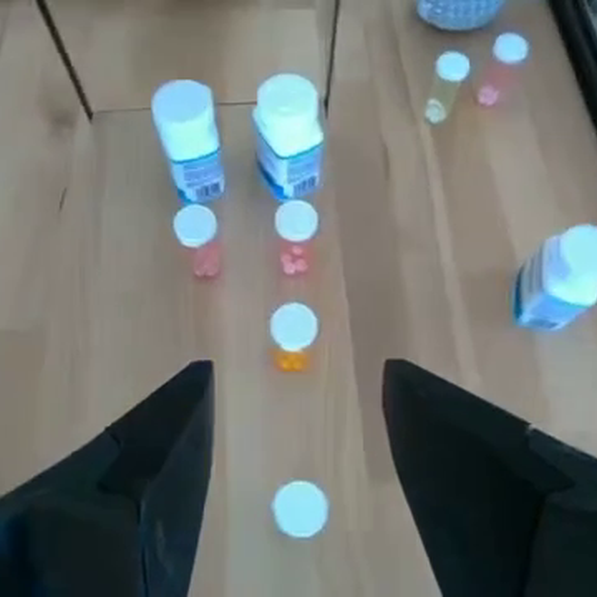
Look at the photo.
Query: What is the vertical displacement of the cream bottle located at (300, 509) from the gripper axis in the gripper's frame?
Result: Shift 139 mm down to line up.
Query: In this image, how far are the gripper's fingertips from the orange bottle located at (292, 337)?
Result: I'd put it at 196 mm.
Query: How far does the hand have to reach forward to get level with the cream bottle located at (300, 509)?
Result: Approximately 117 mm.
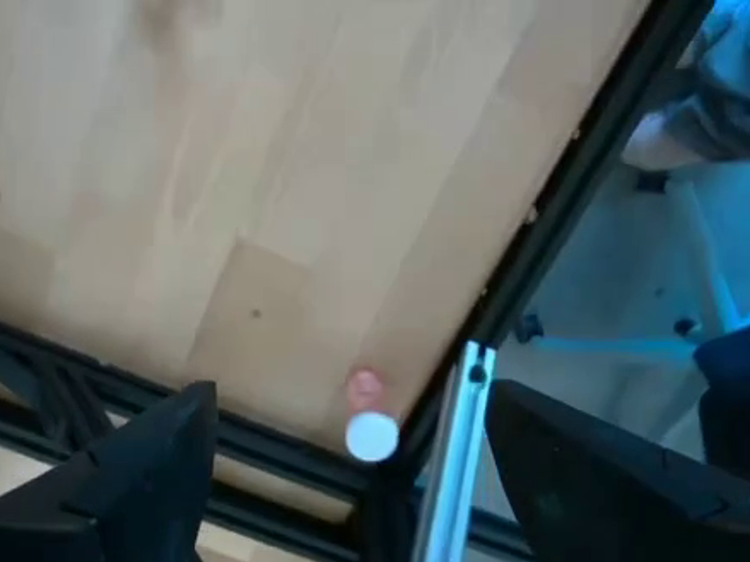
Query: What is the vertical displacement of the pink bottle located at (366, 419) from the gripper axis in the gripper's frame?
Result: Shift 96 mm down to line up.
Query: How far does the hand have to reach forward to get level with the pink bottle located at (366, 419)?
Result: Approximately 158 mm.
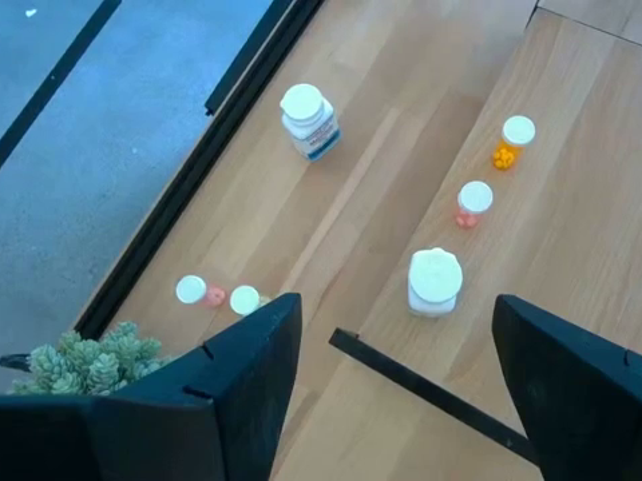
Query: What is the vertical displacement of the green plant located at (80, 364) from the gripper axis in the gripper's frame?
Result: Shift 151 mm down to line up.
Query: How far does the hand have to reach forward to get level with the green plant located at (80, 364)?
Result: Approximately 192 mm.
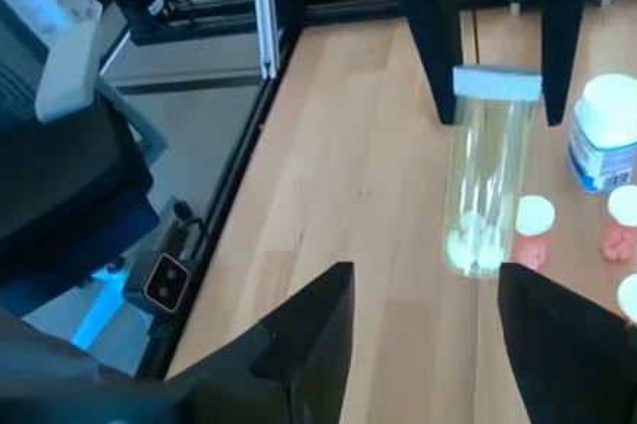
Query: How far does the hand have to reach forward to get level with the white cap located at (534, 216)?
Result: Approximately 188 mm.
